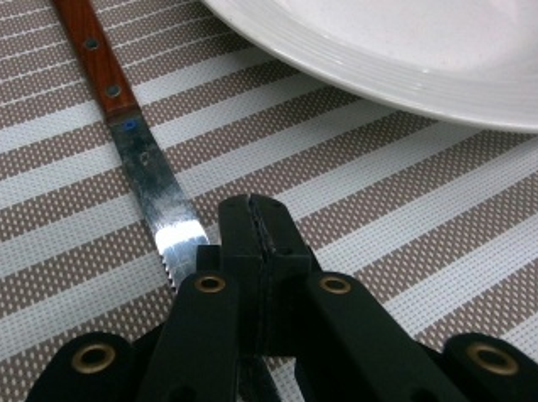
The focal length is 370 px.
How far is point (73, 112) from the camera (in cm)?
13.8
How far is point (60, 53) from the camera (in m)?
0.15
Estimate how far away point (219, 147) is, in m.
0.13
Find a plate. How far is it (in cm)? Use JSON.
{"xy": [464, 61], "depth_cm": 15.2}
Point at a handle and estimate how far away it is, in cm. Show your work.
Pixel: (85, 32)
Opposite edges: (81, 62), (110, 49)
Apparent size = sqrt((110 - 81)^2 + (62 - 49)^2) = 32 px
Real size ≈ 1.3 cm
Depth = focal length * real size / apparent size = 370 * 1.3 / 32 = 15.0 cm
